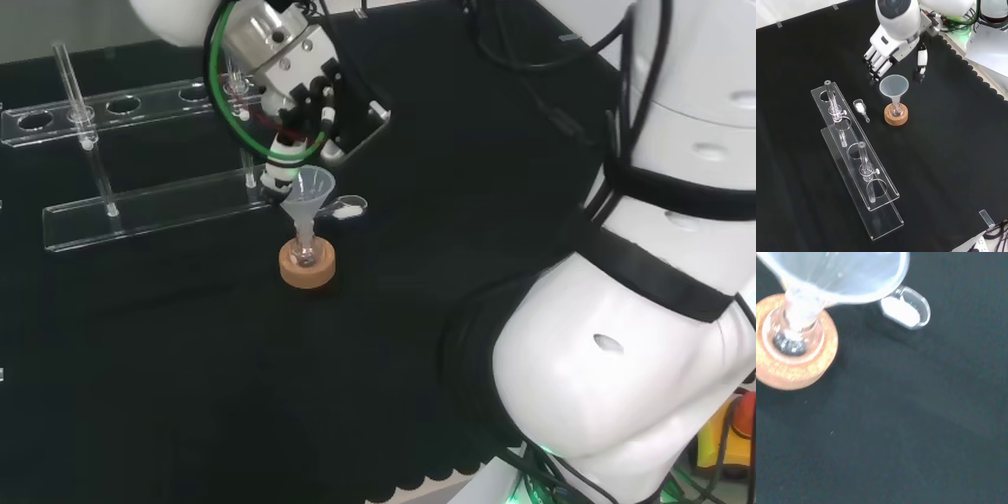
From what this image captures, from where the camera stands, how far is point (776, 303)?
27.7 centimetres

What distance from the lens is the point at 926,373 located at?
13.96 inches

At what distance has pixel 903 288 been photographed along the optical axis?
342 mm

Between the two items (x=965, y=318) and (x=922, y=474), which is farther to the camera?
(x=965, y=318)

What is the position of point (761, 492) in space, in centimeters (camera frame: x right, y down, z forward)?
(-9.7, 9.2, 25.7)

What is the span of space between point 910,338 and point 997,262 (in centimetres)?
19.9

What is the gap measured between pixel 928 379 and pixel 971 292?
0.143m

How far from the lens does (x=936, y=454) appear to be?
331 millimetres

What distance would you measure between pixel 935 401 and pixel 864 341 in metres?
0.101

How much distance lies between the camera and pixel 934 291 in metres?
0.392

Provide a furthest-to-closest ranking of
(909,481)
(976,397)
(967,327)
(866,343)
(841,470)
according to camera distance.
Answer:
(967,327) > (976,397) > (866,343) > (909,481) > (841,470)

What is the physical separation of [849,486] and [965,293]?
27.5cm

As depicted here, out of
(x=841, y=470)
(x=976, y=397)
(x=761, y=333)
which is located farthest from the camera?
(x=976, y=397)

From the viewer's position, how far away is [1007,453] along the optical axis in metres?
0.367

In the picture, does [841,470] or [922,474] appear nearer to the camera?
[841,470]

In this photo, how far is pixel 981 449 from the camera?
1.165 feet

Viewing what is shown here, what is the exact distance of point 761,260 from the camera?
312 mm

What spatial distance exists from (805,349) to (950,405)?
174 mm

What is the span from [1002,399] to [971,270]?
6.85 inches

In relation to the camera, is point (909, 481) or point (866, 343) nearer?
point (909, 481)

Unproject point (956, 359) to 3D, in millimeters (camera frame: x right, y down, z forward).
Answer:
(86, -21, 377)

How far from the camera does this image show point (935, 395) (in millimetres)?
351

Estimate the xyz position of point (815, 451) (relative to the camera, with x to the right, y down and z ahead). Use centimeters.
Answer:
(-5.9, 6.5, 28.3)
